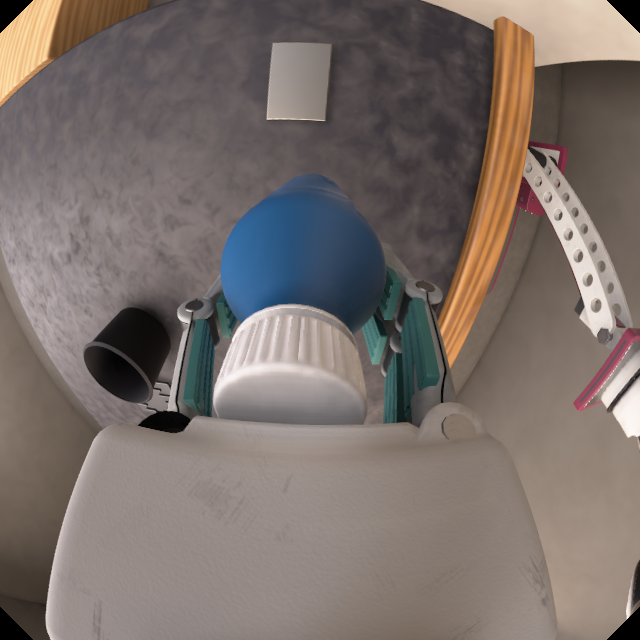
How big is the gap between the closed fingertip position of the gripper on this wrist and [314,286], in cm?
6.6

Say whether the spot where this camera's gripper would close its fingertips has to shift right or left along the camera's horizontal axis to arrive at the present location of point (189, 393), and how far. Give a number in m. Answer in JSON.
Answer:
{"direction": "left", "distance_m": 0.028}

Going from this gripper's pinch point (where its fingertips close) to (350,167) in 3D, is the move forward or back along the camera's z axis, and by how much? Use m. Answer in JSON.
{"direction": "forward", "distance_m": 0.224}

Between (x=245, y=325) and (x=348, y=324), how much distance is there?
3.0 cm

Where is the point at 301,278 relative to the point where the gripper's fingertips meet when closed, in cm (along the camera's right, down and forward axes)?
(0.2, 0.6, -6.6)

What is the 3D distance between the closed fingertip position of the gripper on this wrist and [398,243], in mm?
356

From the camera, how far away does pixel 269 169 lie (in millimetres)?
352

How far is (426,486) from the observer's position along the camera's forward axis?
31mm

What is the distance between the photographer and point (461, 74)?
240mm

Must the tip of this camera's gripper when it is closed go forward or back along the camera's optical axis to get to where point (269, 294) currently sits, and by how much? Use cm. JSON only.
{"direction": "back", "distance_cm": 6.6}

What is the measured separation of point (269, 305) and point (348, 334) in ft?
0.065

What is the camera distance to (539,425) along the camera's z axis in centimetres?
106.1

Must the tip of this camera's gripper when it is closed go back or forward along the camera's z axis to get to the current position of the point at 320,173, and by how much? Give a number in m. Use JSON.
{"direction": "forward", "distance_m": 0.230}

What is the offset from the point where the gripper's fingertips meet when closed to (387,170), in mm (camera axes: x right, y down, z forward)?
(114, -222, 226)

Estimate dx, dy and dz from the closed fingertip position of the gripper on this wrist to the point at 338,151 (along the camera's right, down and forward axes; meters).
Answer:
(0.035, -0.242, 0.209)

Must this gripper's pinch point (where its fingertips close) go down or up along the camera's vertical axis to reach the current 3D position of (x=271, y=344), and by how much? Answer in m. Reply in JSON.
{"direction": "down", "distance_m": 0.020}

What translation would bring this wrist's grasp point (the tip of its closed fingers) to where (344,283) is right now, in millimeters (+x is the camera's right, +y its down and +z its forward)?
(13, 6, -60)

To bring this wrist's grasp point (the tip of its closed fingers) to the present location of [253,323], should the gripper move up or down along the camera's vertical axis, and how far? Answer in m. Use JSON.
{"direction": "down", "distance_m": 0.017}

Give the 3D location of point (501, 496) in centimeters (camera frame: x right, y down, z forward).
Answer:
(2.9, 2.8, 2.7)

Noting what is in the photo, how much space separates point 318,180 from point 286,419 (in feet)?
0.436
